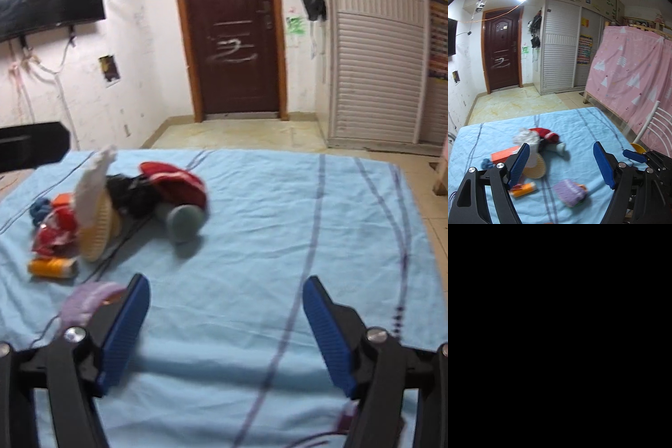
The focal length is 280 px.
Find the real distance, not the image one, between point [83, 344] and point [178, 195]. I need it in m. 0.20 metres.
distance point [224, 249] and point [185, 140]
I need it in m. 2.20 metres.
Tell me the distance from the camera to point [412, 38]. I need it in m. 1.22 metres.
Need to know if point [185, 140] is further from the camera than point [83, 344]. Return a boolean. True
which one closer to camera, point [178, 195] or point [236, 104]? Point [178, 195].
Which is nearer to the camera, would you say: point [359, 95] or point [224, 249]? Point [224, 249].
Report the point-to-point distance between point [236, 104] and point [412, 38]. I need it in m. 1.71 metres.
